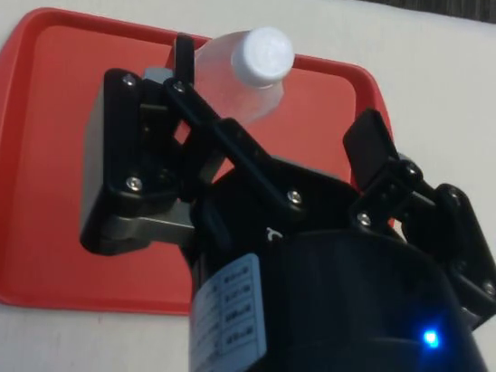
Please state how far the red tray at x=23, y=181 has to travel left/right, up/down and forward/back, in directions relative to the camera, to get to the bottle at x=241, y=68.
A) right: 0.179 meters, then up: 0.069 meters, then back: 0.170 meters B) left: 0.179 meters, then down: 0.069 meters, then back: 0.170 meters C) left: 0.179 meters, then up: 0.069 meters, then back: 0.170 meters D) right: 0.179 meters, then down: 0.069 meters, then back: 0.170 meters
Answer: A
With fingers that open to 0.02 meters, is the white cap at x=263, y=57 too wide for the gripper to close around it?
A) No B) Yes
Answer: B
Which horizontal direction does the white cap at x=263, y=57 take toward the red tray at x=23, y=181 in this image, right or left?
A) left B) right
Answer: A
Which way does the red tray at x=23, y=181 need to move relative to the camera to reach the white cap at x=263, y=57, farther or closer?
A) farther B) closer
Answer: B
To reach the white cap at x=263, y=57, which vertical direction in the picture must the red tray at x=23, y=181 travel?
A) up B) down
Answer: A
